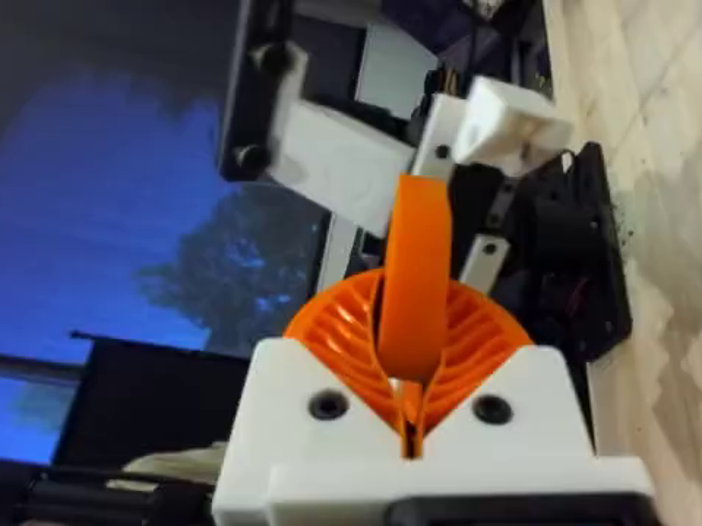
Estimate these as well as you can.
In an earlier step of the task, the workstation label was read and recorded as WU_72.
Depth-wise, point column 63, row 101 or point column 490, row 417: which comes first? Point column 490, row 417
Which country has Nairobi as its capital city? Nairobi is the capital city of Kenya.
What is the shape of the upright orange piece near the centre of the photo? It is a long, narrow strip with a roughly rectangular outline.
Compare the depth of point column 367, row 161 and point column 340, row 73. Which is farther? Point column 340, row 73
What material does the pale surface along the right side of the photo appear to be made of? The surface appears to be made of light-coloured wood.
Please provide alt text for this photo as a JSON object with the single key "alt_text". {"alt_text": "A tilted view of an orange and white gripper, with a pale wooden surface on the right and a dark room with blue-lit windows on the left."}
Where along the depth axis is the spot located at column 506, row 120, counting from the camera? 23 cm
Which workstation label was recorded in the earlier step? The label WU_72.
